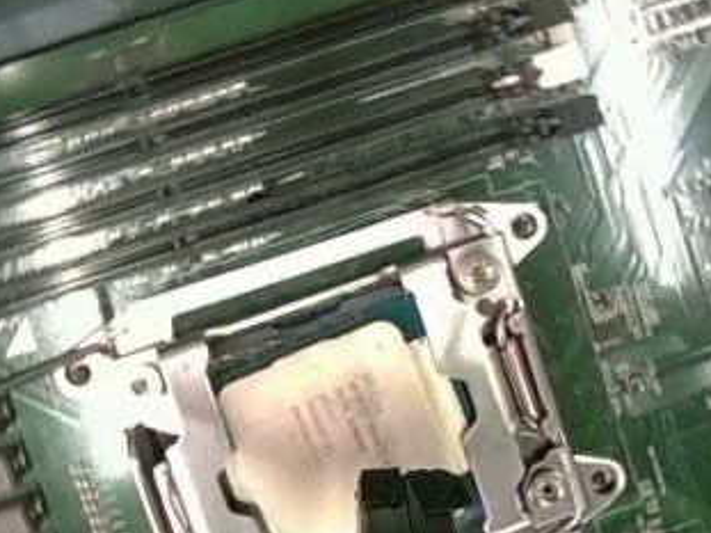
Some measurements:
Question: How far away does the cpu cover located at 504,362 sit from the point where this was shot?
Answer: The depth is 184 mm.

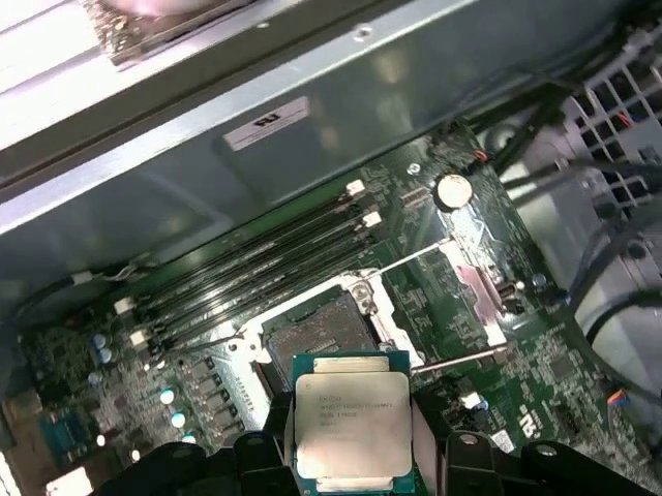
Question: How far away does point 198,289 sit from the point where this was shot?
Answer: The depth is 245 mm.

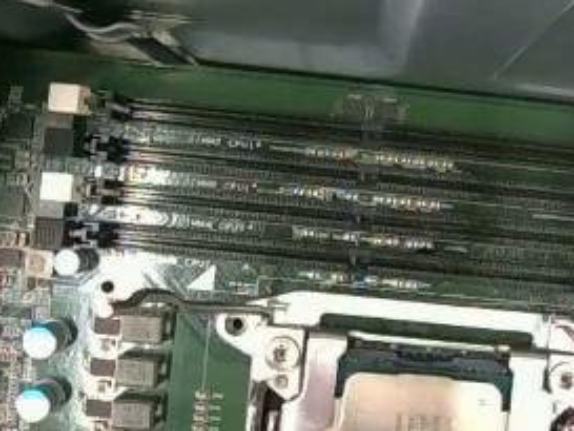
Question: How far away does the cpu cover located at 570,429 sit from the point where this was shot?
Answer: The depth is 197 mm.

